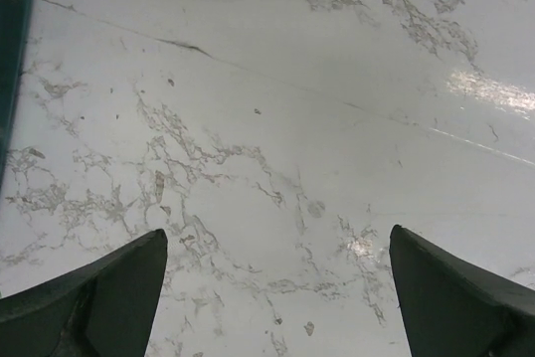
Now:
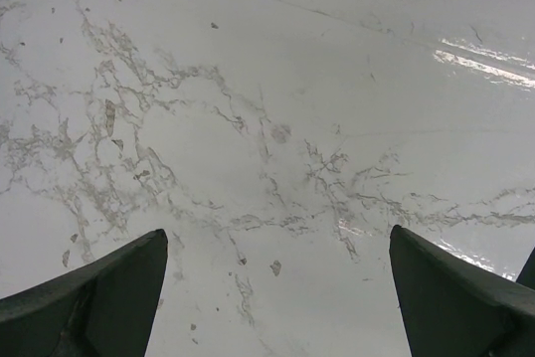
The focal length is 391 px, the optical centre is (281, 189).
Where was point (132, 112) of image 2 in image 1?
[180, 183]
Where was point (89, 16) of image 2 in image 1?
[143, 97]
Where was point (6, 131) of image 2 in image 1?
[63, 193]
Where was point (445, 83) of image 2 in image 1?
[465, 171]
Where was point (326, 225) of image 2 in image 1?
[356, 292]
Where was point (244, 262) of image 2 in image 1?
[279, 321]
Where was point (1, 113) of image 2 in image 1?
[59, 177]
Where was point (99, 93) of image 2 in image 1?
[150, 165]
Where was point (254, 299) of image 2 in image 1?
[288, 356]
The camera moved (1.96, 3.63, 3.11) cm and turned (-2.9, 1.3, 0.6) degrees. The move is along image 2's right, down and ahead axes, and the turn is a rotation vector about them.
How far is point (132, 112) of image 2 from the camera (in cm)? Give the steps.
Same point in image 1: (180, 183)
Lens distortion: small
Without the rotation = (180, 183) rotated by (2.9, -1.3, -0.6) degrees = (170, 164)
Disparity in y = 164 − 112 = 52 px
Pixels from centre = 164 − 189 = -25 px
Depth = (focal length × move down − pixels from centre × move ahead) / disparity = (391 × 3.63 − (-25) × 3.11) / 52 = (1419.33 − (-77.75)) / 52 = 1497.08 / 52 = 28.8 cm
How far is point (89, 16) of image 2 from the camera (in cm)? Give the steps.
Same point in image 1: (143, 97)
Lens distortion: small
Without the rotation = (143, 97) rotated by (2.9, -1.3, -0.6) degrees = (130, 77)
Disparity in y = 77 − 16 = 61 px
Pixels from centre = 77 − 189 = -112 px
Depth = (focal length × move down − pixels from centre × move ahead) / disparity = (391 × 3.63 − (-112) × 3.11) / 61 = (1419.33 − (-348.32)) / 61 = 1767.65 / 61 = 29.0 cm
